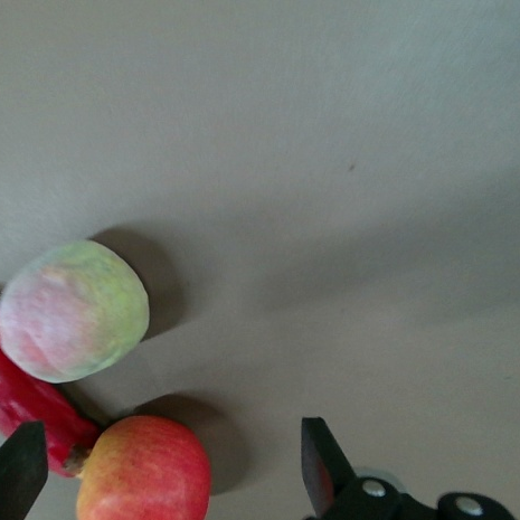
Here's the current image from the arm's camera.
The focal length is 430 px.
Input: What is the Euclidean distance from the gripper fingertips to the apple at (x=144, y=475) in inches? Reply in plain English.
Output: I estimate 3.2 inches.
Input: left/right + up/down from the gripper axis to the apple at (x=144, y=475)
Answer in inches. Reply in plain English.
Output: The gripper should go 0.8 inches left and 2.2 inches down.
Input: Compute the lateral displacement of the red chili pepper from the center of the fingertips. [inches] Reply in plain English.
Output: Just about 4.0 inches left.
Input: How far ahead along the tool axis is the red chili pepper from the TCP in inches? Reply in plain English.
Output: Something like 3.9 inches.
